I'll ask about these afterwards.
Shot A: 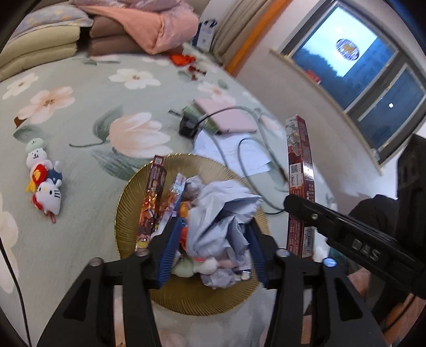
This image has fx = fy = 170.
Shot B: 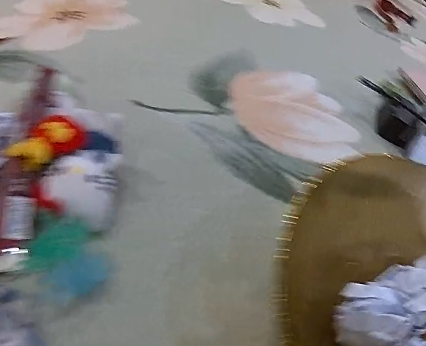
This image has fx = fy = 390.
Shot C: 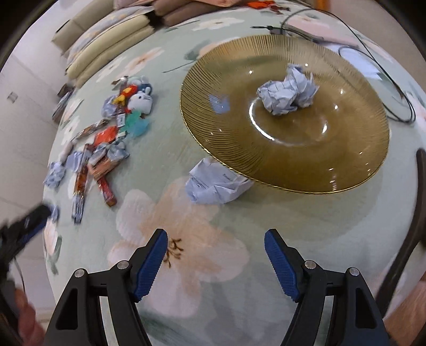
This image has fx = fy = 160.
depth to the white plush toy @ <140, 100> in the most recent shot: 10.0in
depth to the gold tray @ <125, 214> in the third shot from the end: 7.4in
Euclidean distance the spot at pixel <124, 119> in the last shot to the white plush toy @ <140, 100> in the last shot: 2.1in
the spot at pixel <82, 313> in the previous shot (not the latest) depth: 9.0in
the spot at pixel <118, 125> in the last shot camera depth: 10.4in
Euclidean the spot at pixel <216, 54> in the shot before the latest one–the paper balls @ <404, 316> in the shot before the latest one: 14.1in
